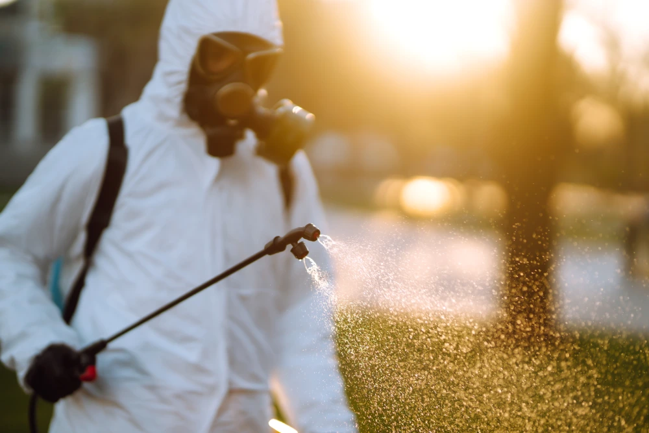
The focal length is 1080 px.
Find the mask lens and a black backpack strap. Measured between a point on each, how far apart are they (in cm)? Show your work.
Mask lens: pixel (216, 56), depth ≈ 195.9 cm
Black backpack strap: pixel (102, 207), depth ≈ 192.1 cm
Offset in the image plane ≈ 33.8 cm
Depth offset = 195.9 − 192.1 = 3.8 cm
Distance = √(offset in the image plane² + depth offset²) = √(33.8² + 3.8²) = 34.0 cm
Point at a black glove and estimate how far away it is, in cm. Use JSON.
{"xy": [55, 372], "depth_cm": 175.5}
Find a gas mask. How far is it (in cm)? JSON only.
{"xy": [241, 99], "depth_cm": 193.4}
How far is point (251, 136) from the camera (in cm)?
203.5
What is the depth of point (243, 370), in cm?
192.1
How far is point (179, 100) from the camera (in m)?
1.962
